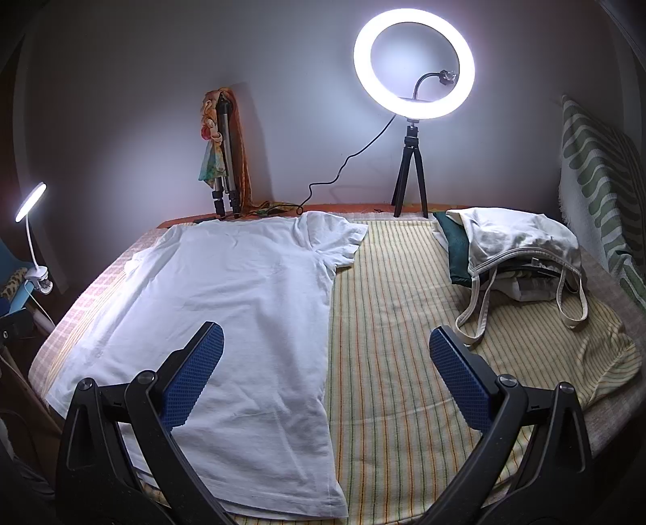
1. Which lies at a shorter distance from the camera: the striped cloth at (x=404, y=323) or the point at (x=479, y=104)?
striped cloth at (x=404, y=323)
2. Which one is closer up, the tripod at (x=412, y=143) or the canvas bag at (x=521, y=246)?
canvas bag
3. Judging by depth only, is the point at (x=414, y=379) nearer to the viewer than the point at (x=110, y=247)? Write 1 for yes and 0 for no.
1
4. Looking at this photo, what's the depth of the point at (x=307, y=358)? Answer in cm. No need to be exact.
23
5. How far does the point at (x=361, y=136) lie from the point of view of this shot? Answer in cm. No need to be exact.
55
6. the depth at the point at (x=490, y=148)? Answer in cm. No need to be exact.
52
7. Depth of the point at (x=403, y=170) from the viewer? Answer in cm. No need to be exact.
51
